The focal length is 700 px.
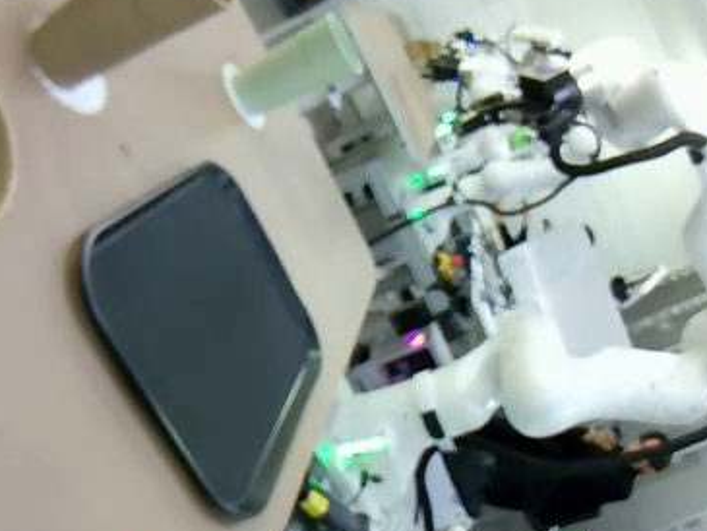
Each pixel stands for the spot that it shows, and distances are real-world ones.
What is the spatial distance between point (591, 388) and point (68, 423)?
772mm

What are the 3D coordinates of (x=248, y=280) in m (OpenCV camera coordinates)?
(-0.109, 0.015, 0.733)

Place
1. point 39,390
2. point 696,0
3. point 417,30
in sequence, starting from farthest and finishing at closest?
point 417,30, point 696,0, point 39,390

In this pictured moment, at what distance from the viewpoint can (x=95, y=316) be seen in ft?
1.53

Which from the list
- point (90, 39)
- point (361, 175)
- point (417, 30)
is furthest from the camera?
point (417, 30)

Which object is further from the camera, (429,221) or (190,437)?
(429,221)

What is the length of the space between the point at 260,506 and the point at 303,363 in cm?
24.2

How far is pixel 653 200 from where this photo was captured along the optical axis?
462.5 centimetres

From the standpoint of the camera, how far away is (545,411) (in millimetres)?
956

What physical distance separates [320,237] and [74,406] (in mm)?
610

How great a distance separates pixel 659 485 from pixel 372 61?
2.91 metres

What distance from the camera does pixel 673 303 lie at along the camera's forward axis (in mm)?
4949

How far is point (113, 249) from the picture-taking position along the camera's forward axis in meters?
0.53

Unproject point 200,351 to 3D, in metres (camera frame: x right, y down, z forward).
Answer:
(-0.130, 0.073, 0.592)

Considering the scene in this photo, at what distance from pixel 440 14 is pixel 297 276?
4.53 metres

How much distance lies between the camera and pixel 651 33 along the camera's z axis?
462.2 cm

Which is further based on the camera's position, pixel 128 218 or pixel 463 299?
pixel 463 299

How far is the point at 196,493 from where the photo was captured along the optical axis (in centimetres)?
50.7

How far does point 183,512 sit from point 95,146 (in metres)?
0.31

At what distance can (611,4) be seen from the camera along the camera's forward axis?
181.56 inches

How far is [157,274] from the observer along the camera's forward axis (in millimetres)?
575

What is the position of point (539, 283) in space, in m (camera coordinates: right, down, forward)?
(0.701, 0.062, 2.612)

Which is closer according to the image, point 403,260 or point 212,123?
point 212,123
